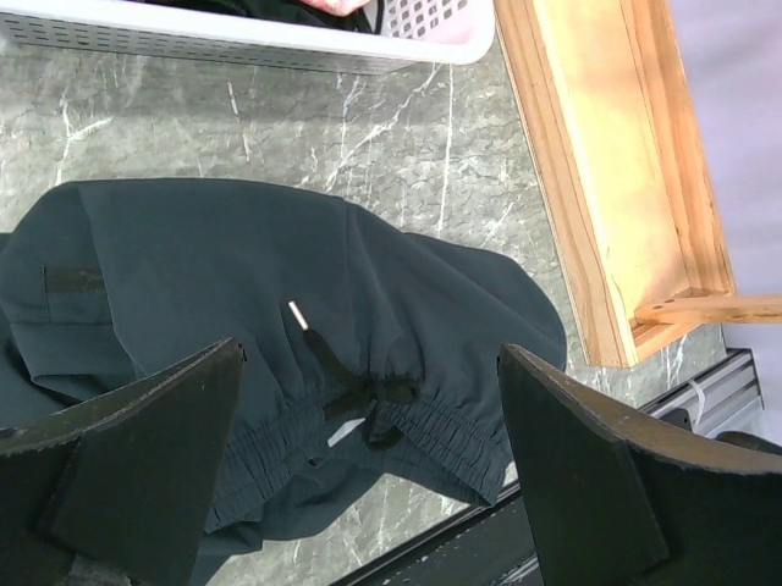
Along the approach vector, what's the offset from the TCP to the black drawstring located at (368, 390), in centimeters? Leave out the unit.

8

